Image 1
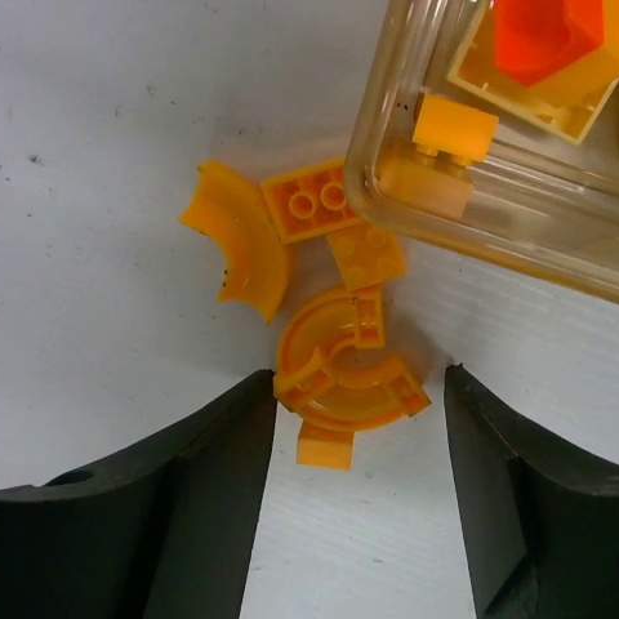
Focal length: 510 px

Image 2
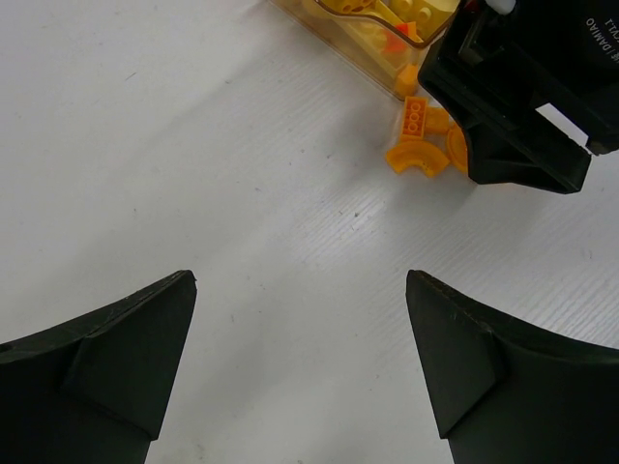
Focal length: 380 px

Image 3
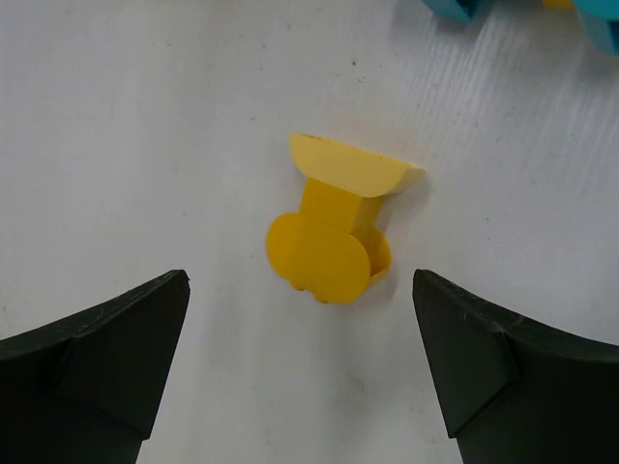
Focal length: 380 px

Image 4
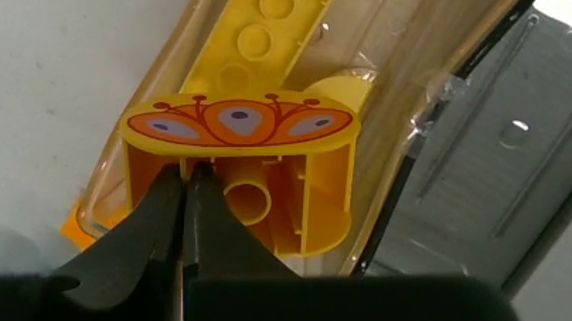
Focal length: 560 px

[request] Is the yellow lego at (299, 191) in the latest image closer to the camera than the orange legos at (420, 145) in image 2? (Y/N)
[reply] Y
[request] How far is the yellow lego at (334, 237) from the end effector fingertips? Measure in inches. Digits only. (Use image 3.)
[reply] 1.6
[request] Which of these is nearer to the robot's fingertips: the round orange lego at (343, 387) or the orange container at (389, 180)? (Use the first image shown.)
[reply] round orange lego
